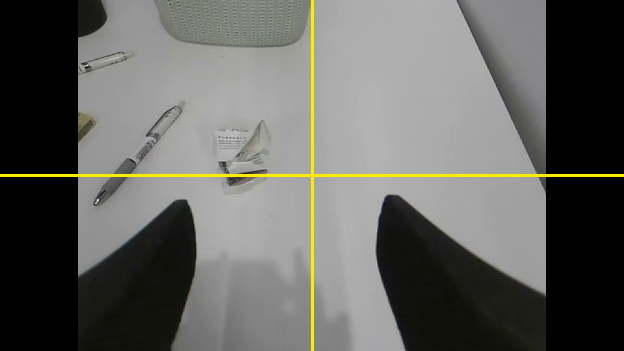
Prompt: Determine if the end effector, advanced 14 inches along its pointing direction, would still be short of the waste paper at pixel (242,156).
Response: no

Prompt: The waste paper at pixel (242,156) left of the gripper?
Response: yes

